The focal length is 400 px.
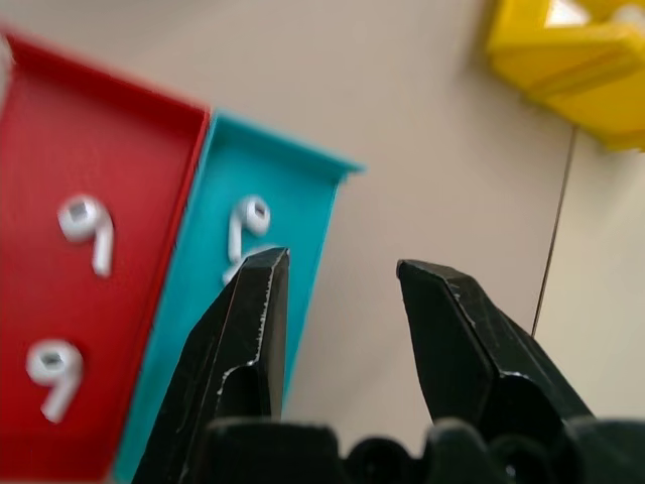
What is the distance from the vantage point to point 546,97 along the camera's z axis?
0.251m

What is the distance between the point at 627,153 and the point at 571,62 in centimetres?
14.5

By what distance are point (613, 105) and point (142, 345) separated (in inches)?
11.40

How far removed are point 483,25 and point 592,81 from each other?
0.076 metres

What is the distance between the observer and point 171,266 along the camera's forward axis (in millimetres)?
163

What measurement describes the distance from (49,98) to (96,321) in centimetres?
9.2

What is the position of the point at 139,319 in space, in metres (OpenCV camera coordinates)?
(-0.076, 0.034, 0.169)

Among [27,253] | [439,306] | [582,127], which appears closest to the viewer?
[439,306]

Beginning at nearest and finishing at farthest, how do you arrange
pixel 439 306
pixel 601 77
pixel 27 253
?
1. pixel 439 306
2. pixel 27 253
3. pixel 601 77

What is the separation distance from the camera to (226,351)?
0.063 meters

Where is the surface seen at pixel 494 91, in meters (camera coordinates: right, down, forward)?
(0.114, -0.096, 0.256)

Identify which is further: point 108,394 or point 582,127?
point 582,127

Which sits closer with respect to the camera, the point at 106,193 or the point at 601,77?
the point at 106,193

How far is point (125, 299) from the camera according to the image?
6.61 inches

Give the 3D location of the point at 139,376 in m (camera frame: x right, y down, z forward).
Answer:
(-0.074, 0.056, 0.163)

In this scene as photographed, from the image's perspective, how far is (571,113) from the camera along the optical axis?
0.850 ft

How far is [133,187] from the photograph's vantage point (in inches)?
6.68

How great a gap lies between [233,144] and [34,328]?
0.109 metres

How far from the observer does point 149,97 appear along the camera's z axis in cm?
14.9

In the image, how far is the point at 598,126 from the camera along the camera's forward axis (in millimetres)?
270

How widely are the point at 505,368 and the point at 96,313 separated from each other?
15.9cm

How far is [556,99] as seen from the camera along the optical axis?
24.8 cm

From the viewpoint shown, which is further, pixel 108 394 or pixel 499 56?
pixel 499 56
